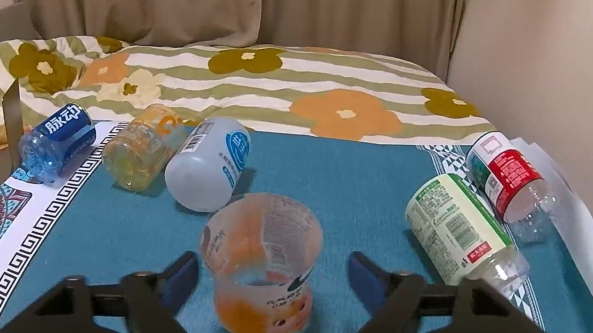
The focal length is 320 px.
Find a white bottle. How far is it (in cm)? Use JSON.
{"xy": [209, 170], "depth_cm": 24.2}
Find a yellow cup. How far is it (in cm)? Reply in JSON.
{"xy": [142, 158], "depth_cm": 26.6}
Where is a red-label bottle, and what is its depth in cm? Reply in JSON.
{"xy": [508, 177], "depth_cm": 24.6}
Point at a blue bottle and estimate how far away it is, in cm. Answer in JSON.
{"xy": [56, 145], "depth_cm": 28.0}
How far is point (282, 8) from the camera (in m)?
1.225
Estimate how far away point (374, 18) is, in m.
1.215
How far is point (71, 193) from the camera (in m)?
0.287
